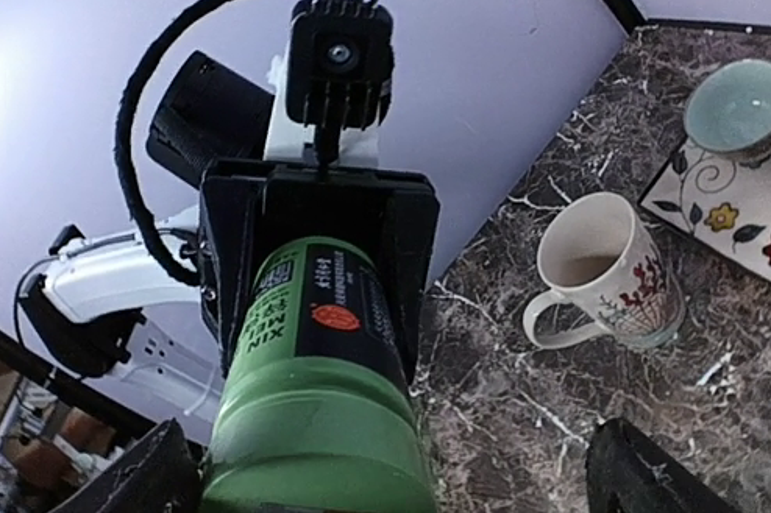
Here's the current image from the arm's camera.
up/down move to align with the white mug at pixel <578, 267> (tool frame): 16.9cm down
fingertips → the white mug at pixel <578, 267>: 38.6cm
